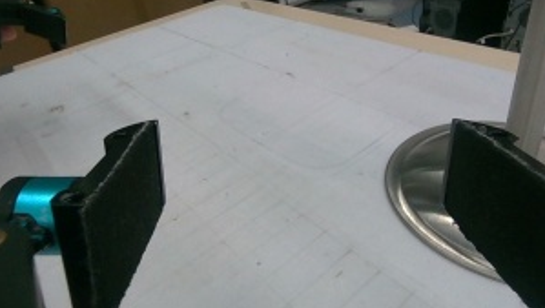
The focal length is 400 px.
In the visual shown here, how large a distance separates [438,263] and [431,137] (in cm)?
11.2

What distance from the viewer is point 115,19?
178.1 centimetres

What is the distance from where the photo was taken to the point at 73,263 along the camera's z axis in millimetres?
66

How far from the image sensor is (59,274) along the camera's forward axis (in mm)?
236

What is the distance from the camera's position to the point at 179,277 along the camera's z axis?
0.225 m

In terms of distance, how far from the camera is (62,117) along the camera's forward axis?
40.4cm

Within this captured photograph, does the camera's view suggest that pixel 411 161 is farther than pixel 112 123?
No

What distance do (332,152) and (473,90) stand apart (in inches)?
5.97

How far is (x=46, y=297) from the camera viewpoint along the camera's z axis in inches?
8.77

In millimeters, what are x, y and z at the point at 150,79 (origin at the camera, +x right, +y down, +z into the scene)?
(-143, -88, 456)

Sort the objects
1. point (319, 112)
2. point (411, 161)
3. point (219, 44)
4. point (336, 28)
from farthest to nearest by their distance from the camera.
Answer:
point (336, 28)
point (219, 44)
point (319, 112)
point (411, 161)

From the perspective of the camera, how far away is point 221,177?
29.3 cm

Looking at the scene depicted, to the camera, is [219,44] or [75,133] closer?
[75,133]

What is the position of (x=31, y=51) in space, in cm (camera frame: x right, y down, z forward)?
(-105.1, -44.6, 167.0)

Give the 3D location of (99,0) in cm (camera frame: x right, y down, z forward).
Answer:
(-77.4, -68.5, 170.6)

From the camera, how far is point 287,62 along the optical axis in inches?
17.68

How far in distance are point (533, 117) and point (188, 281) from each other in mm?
207

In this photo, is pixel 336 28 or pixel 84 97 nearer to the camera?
pixel 84 97

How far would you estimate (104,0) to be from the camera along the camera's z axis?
5.646ft

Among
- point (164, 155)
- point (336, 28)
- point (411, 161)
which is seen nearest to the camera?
point (411, 161)

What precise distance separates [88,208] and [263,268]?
0.169 metres

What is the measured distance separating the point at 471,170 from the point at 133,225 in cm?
8.0
